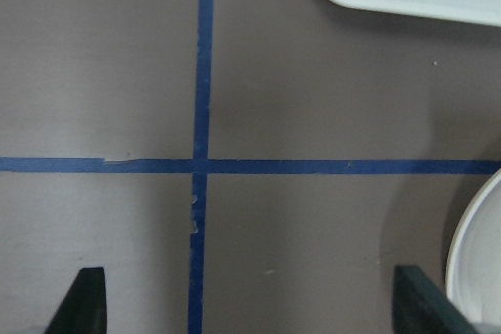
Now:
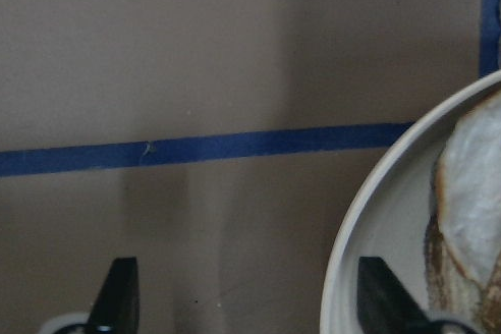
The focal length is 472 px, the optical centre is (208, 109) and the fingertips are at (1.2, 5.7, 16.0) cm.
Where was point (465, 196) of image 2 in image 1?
out of view
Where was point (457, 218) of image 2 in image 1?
out of view
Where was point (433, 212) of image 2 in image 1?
out of view
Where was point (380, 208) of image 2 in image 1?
[481, 211]
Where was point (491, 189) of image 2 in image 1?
out of view
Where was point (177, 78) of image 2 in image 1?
[369, 126]
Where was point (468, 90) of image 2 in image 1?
out of view
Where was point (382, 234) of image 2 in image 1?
[481, 228]
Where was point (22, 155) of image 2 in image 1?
[279, 162]
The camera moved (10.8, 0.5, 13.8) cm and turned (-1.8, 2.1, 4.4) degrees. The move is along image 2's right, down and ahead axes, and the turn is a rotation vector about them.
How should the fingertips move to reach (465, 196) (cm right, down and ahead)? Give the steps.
Match in image 1: out of view, so can't triangulate
Estimated depth: about 16.6 cm
Right of the camera = (x - centre x) * depth / focal length = (465 - 208) * 16.6 / 472 = 9.0 cm
Down from the camera = (y - centre y) * depth / focal length = (196 - 109) * 16.6 / 472 = 3.1 cm
Offset = (right, down, depth) - fingertips = (9.0, 3.1, 16.6) - (1.2, 5.7, 16.0) = (7.8, -2.6, 0.6) cm
Between the fingers? no
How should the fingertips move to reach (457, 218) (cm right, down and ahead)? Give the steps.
Match in image 1: out of view, so can't triangulate
Estimated depth: about 16.8 cm
Right of the camera = (x - centre x) * depth / focal length = (457 - 208) * 16.8 / 472 = 8.9 cm
Down from the camera = (y - centre y) * depth / focal length = (218 - 109) * 16.8 / 472 = 3.9 cm
Offset = (right, down, depth) - fingertips = (8.9, 3.9, 16.8) - (1.2, 5.7, 16.0) = (7.7, -1.8, 0.8) cm
Between the fingers? no
